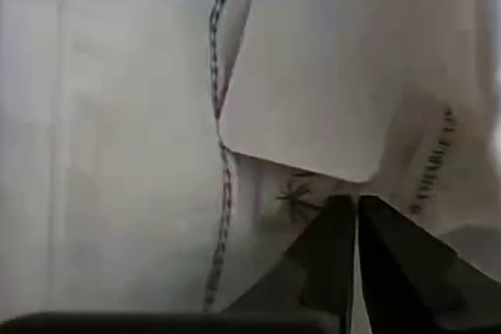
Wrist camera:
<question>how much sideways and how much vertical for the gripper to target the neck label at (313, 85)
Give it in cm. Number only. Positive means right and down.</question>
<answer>(-1.0, -2.9)</answer>
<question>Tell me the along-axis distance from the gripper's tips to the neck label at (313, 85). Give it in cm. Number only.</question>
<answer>0.9</answer>
